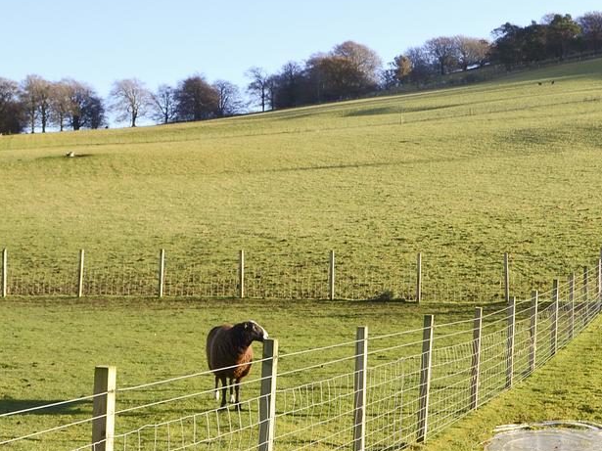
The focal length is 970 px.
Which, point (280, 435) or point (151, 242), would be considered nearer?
point (280, 435)

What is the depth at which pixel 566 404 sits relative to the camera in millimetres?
13395

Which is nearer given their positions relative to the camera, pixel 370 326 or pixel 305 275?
pixel 370 326

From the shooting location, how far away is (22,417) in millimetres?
12735

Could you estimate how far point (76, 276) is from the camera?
31.1 m

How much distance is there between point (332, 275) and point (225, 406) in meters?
13.5

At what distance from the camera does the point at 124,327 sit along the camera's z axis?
22.5 meters

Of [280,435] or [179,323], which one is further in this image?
[179,323]

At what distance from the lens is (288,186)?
4846 centimetres

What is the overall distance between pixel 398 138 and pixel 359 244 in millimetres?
33388

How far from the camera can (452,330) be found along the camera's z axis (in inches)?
840

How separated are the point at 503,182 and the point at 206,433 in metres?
34.2

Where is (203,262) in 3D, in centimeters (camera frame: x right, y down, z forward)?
(-312, 117, 3221)

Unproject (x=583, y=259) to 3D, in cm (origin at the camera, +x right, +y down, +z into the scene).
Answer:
(863, 108, 2919)

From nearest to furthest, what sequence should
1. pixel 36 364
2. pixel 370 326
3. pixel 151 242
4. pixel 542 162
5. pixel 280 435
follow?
1. pixel 280 435
2. pixel 36 364
3. pixel 370 326
4. pixel 151 242
5. pixel 542 162

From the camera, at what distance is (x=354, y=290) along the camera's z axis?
27.9 meters

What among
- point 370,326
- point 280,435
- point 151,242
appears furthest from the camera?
point 151,242

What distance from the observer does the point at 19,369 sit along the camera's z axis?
16.6 meters

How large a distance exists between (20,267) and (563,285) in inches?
688

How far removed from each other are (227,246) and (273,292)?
630 cm

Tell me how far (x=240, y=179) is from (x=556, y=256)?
2586cm

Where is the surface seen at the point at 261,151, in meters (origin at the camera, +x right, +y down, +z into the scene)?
(-2.54, -4.90, 64.47)

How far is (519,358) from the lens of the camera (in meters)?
16.9
